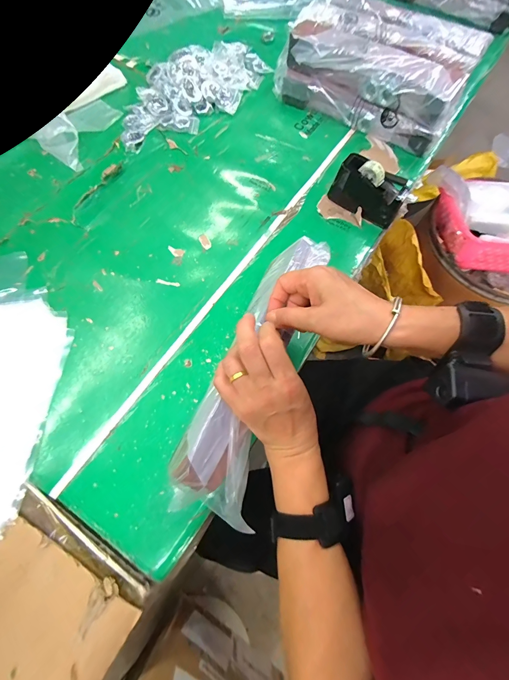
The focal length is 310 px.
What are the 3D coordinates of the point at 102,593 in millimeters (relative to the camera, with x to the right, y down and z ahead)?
(-152, 252, 306)

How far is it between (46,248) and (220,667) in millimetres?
616

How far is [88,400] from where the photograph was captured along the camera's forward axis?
0.387 metres

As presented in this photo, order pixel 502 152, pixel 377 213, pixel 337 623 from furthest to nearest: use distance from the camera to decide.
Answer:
pixel 502 152
pixel 377 213
pixel 337 623

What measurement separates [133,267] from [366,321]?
0.346m

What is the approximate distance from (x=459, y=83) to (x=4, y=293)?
2.473ft

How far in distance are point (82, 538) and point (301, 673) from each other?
0.808 ft

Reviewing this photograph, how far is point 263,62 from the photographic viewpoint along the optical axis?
0.622 metres

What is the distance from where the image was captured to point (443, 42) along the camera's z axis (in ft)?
1.739

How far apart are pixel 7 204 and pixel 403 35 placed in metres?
0.725

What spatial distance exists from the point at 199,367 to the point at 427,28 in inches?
27.71

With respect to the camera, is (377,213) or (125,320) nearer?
(125,320)

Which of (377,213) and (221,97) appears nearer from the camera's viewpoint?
(377,213)

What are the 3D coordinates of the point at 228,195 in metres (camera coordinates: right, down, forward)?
(-0.043, -0.241, 0.513)

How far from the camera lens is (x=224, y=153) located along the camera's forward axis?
1.791 ft

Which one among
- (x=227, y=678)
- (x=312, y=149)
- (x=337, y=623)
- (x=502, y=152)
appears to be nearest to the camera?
(x=337, y=623)

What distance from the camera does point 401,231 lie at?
72.5cm

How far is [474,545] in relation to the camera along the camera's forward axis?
0.593ft

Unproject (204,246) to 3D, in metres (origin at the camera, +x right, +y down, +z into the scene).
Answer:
(-0.078, -0.144, 0.476)

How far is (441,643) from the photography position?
0.560ft

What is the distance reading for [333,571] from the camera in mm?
278

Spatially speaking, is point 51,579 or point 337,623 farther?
point 51,579

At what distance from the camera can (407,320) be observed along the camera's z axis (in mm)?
265
